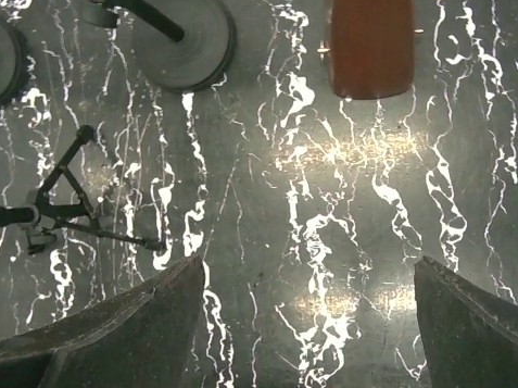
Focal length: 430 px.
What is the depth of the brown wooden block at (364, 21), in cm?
32.0
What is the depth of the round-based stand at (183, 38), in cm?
47.6
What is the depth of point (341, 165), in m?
0.453
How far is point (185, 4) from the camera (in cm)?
45.0
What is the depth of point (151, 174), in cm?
48.1
